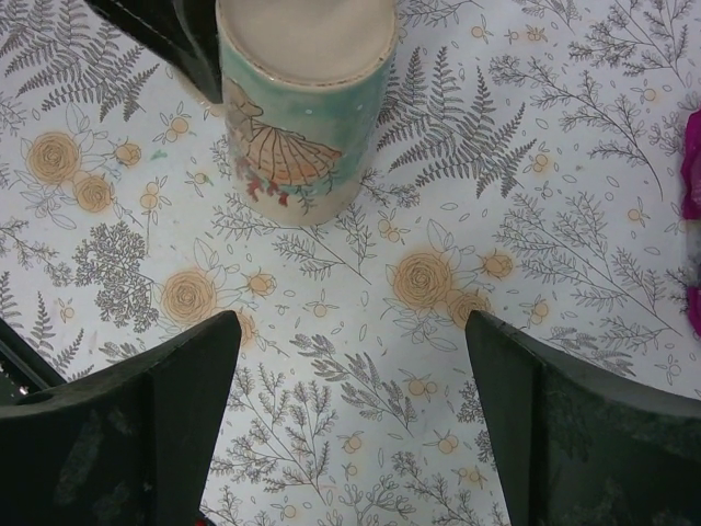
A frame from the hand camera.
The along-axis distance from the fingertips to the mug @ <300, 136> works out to 8.9 cm.
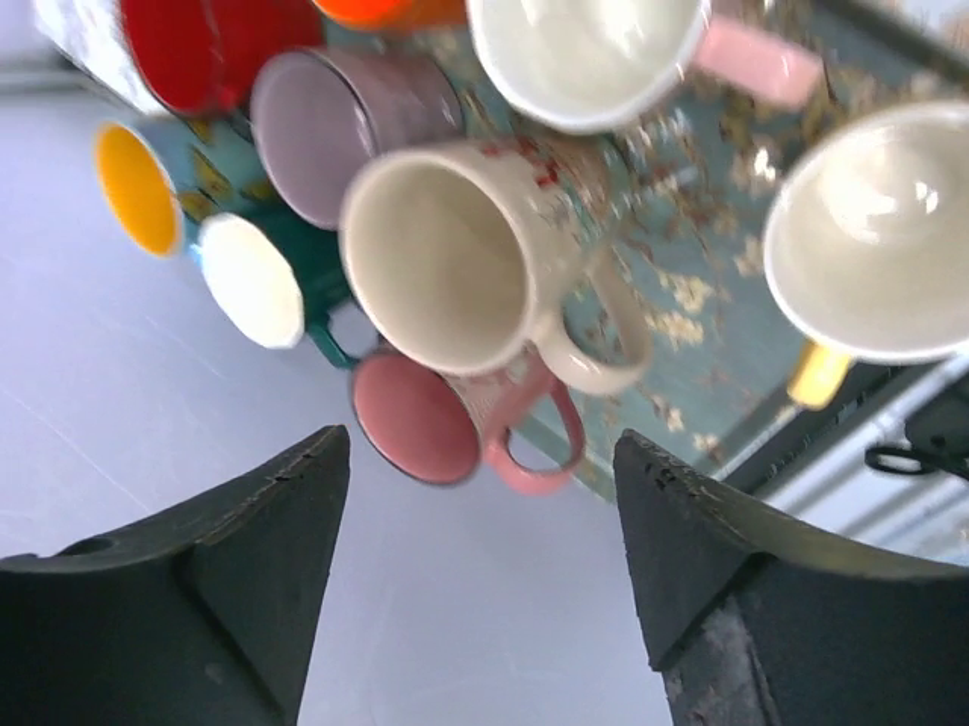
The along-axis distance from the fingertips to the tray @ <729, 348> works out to 14.3 cm.
